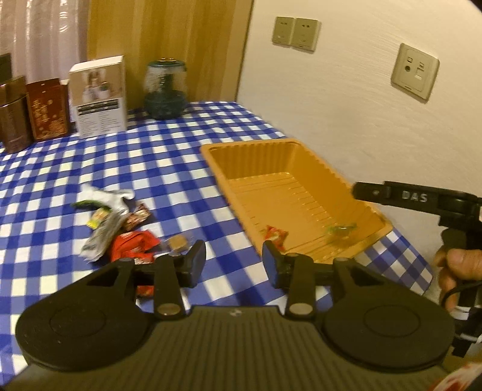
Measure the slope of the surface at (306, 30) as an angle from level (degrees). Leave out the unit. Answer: 88
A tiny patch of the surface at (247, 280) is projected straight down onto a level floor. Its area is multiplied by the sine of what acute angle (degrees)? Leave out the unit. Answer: 90
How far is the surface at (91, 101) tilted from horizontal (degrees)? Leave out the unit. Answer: 90
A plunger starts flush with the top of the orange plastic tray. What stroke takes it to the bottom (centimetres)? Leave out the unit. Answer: 6.3
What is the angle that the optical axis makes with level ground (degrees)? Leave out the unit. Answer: 40
